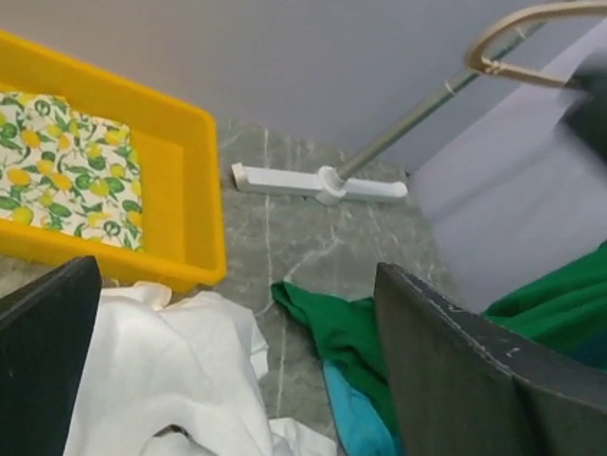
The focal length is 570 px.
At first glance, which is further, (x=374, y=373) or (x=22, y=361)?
(x=374, y=373)

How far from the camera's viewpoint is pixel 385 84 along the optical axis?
869mm

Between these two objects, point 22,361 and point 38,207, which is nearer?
point 22,361

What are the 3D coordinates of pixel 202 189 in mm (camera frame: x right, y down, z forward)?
(-119, -45, 656)

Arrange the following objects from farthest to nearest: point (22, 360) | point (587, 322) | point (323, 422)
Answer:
point (323, 422) > point (587, 322) > point (22, 360)

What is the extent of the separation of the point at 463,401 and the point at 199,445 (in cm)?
38.7

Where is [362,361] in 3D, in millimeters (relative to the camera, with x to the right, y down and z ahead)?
(69, 158, 687)

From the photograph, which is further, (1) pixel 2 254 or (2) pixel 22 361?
(1) pixel 2 254

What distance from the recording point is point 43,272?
522 millimetres

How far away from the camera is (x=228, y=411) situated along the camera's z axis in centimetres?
45.6

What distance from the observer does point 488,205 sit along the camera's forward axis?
979 mm

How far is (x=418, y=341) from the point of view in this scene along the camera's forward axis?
113mm

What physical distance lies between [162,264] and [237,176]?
22.9cm

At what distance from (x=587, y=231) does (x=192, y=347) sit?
0.643 m

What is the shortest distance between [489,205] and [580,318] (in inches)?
22.58

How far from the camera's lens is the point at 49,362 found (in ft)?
0.369

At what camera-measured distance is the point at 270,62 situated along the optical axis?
0.769m

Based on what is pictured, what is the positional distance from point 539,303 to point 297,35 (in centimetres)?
46.8

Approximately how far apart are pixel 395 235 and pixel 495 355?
86.1 centimetres

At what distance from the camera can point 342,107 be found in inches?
35.04

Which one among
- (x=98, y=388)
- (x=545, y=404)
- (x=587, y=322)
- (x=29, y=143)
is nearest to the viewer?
(x=545, y=404)

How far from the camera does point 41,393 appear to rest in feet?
0.354

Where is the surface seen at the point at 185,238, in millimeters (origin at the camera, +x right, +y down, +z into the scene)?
(-138, 12, 649)
